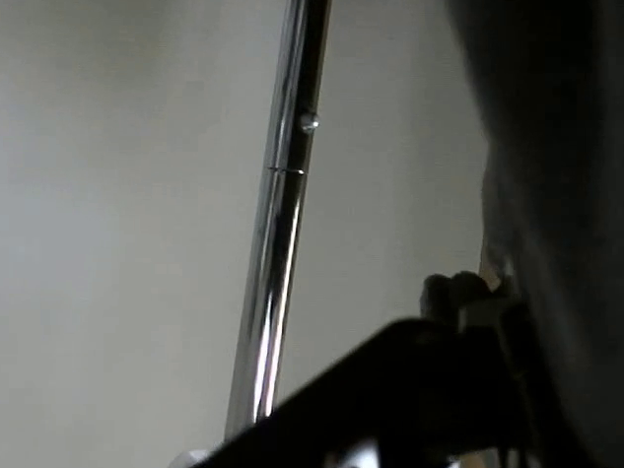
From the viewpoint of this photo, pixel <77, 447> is 167 cm away.
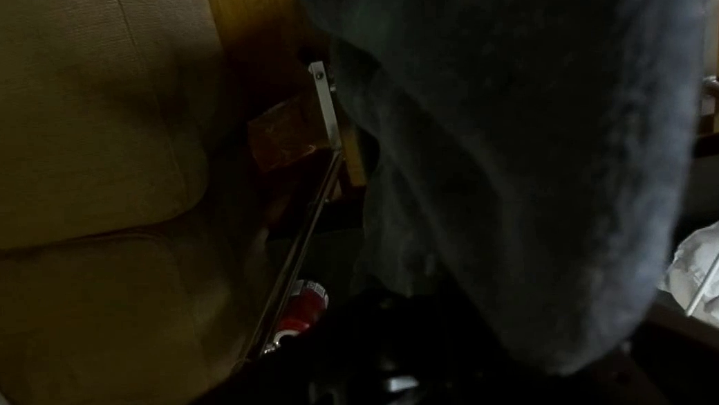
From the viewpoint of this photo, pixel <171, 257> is 77 cm away.
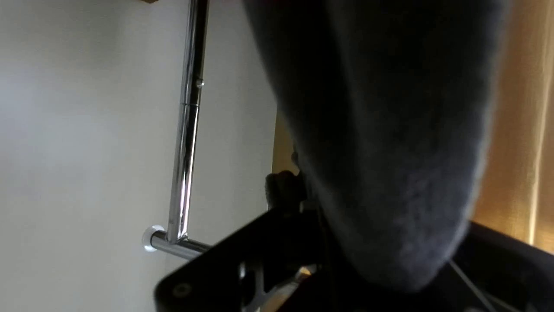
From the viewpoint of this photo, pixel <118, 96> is 156 cm away.
